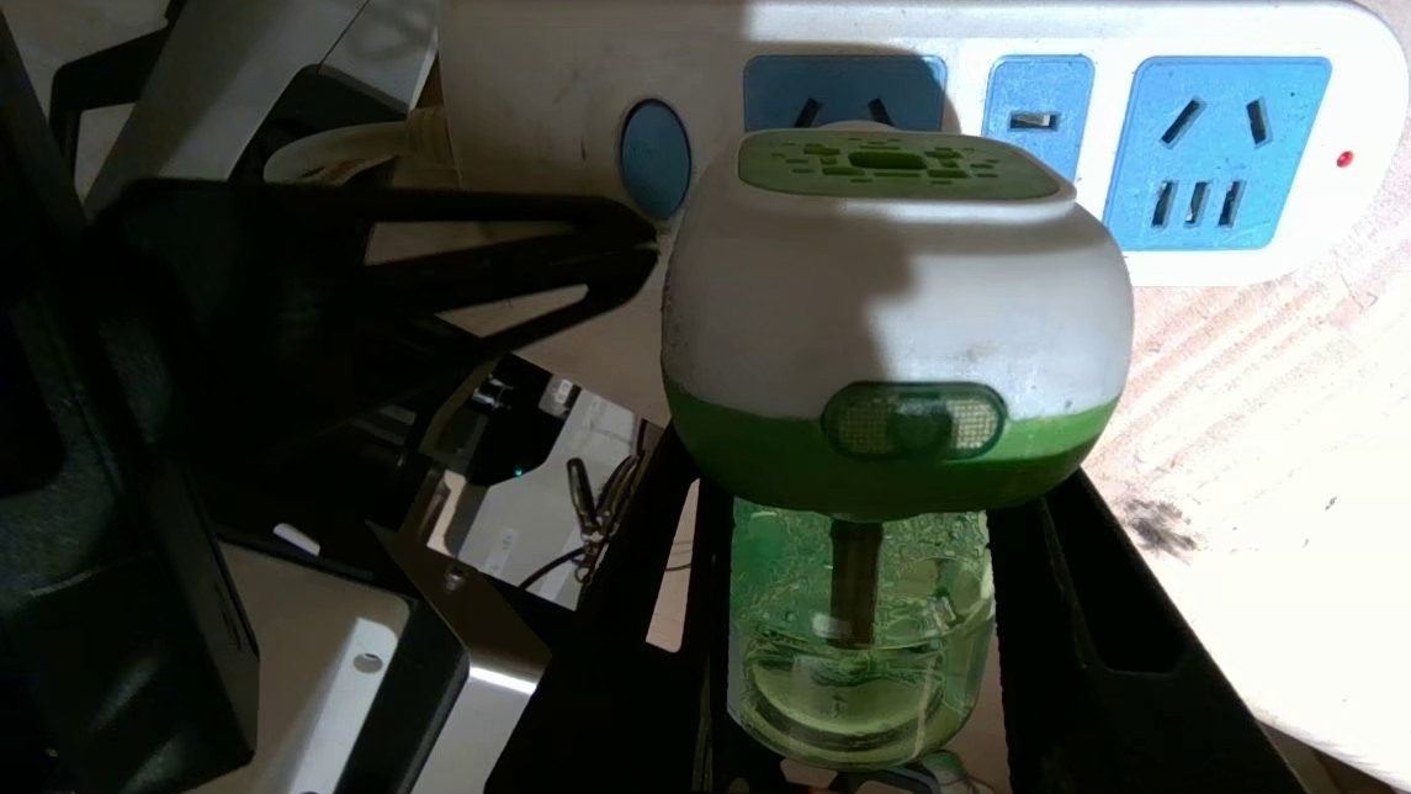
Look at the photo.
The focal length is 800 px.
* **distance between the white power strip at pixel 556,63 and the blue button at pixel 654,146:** 24 millimeters.
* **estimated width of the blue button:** 15 millimeters.
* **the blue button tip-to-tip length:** 24 millimeters.
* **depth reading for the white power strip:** 161 millimeters.
